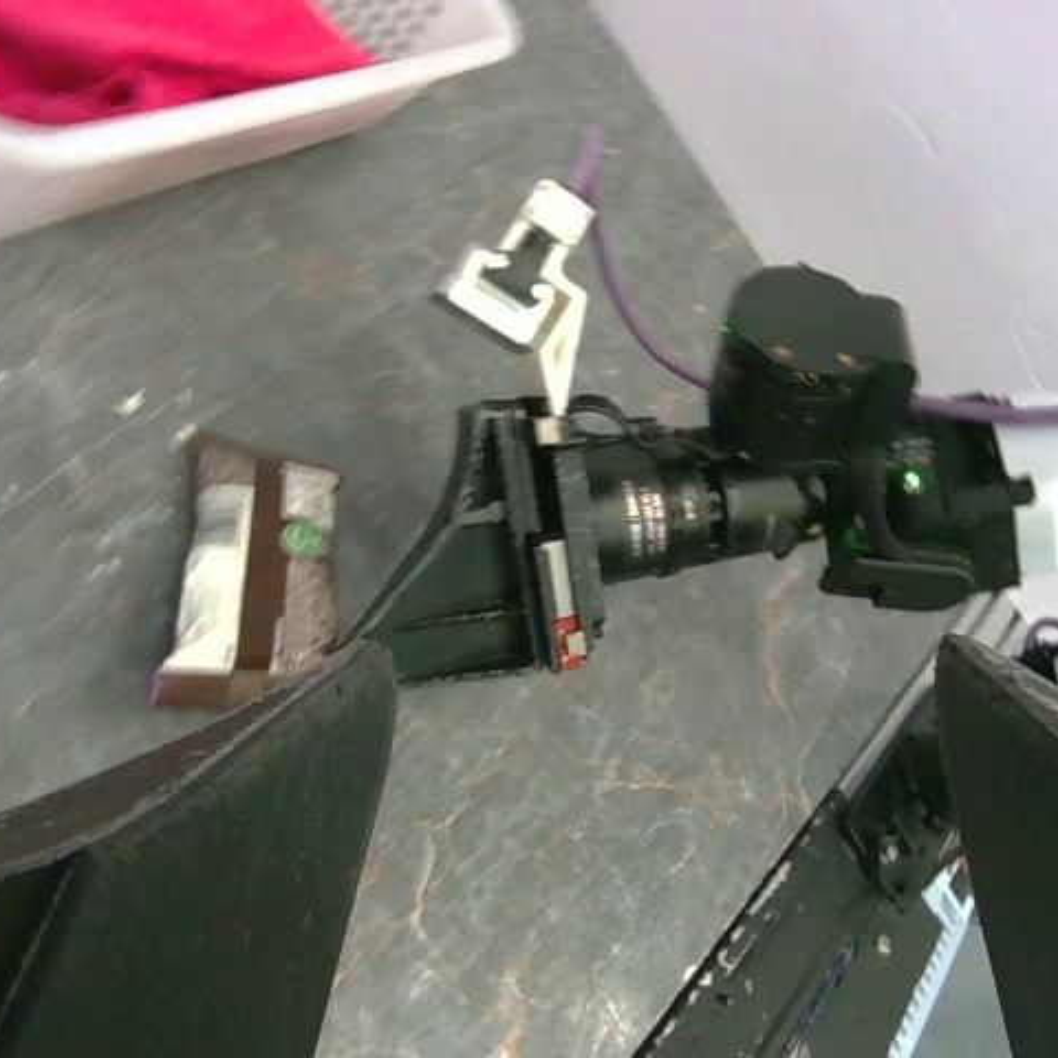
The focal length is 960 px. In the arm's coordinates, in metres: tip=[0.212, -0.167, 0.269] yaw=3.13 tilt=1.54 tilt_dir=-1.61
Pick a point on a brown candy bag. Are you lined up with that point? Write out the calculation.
Brown candy bag: pixel (256, 618)
Going straight down, the gripper lands at: (166, 961)
Offset right in the picture ~ -0.010 m (measured parallel to the ground, though from here the point appears right of the landing spot)
Offset up in the picture ~ 0.110 m
Picture right, in the arm's axes = (cos(yaw), sin(yaw)) = (cos(3.13), sin(3.13)) = (-1.000, 0.012)
Picture up, in the arm's axes = (-sin(yaw), cos(yaw)) = (-0.012, -1.000)
Move = offset right * picture right + offset up * picture up = -0.010 * (-1.000, 0.012) + 0.110 * (-0.012, -1.000) = (0.009, -0.110) m
Goal = tip + move = (0.212, -0.167) + (0.009, -0.110) = (0.221, -0.277) m
Distance to move = sqrt(0.009**2 + (-0.110)**2) = 0.110 m
Lined up (within 0.02 m)? 0.110 >= 0.02, so no
